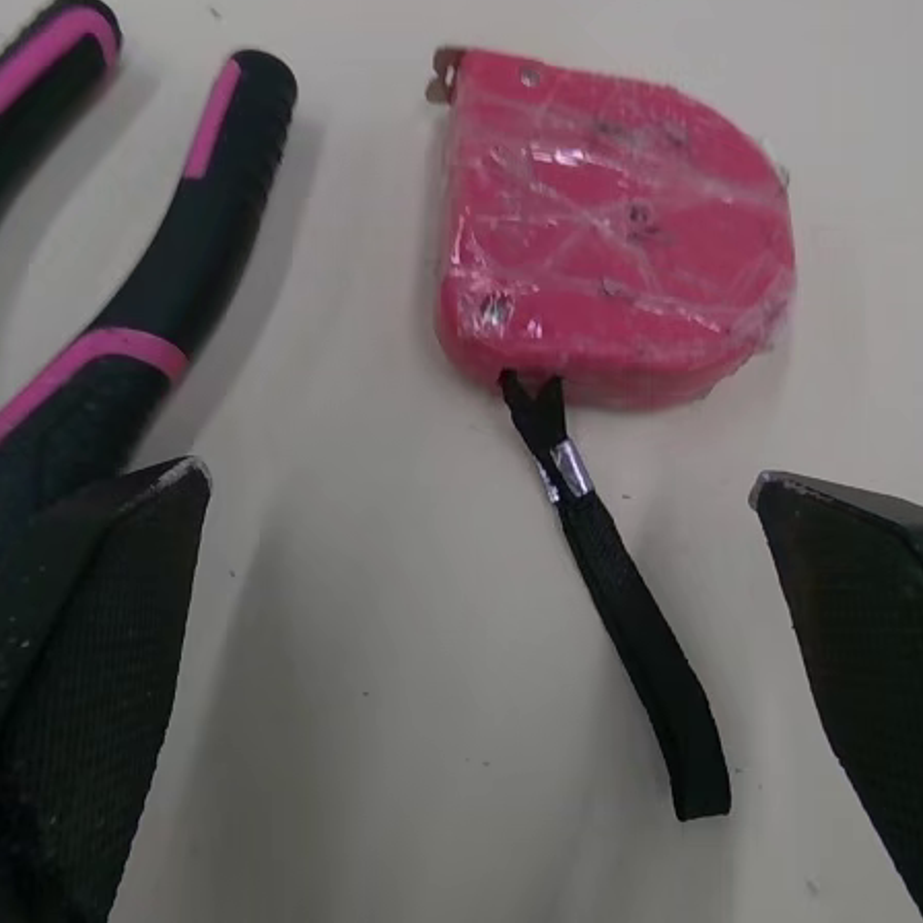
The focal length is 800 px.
Jaw opening for the tape measure?
1) 81 millimetres 2) 57 millimetres
2
